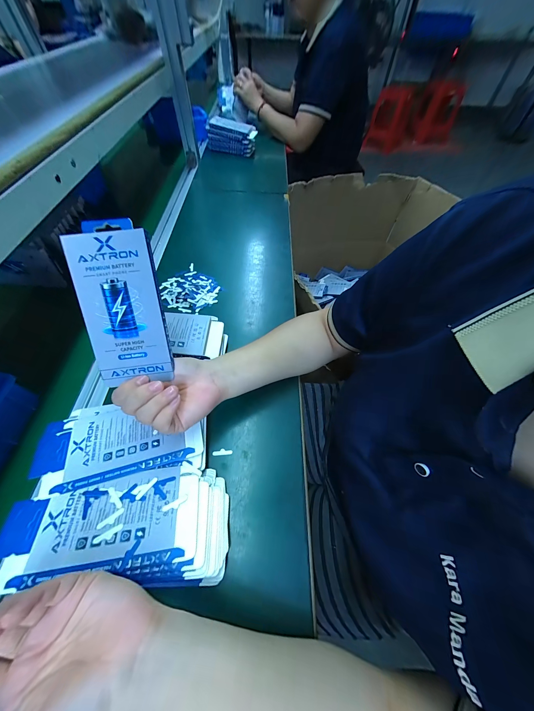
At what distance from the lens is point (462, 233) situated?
6.95 inches

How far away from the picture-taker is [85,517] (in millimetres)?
248

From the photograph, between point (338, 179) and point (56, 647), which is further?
point (338, 179)

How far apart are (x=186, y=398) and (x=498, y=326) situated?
0.275m

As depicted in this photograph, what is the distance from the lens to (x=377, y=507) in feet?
0.806

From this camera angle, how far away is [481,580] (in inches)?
6.19

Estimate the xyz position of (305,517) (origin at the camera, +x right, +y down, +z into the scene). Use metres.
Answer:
(0.048, 0.202, 0.298)

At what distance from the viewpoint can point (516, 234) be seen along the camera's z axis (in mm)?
153

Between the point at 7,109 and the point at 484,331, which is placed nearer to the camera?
the point at 484,331

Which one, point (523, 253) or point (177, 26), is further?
point (177, 26)

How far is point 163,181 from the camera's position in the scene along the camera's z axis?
1.035 meters

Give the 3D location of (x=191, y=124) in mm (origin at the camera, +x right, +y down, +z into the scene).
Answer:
(-235, -715, 741)

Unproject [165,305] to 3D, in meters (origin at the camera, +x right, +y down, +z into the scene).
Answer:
(-0.198, -0.098, 0.469)

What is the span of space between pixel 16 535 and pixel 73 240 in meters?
0.294

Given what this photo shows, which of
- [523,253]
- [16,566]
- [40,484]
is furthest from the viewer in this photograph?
[40,484]

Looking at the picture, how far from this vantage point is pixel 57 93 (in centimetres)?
67.8

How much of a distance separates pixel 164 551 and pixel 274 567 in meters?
0.124

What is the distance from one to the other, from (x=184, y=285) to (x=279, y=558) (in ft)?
1.516

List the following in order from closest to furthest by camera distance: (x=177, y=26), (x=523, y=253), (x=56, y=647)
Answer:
(x=523, y=253), (x=56, y=647), (x=177, y=26)

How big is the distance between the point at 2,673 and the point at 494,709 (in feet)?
1.023

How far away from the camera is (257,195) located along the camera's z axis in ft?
2.355

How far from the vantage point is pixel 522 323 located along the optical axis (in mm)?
139

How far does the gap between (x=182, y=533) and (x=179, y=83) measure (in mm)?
1061
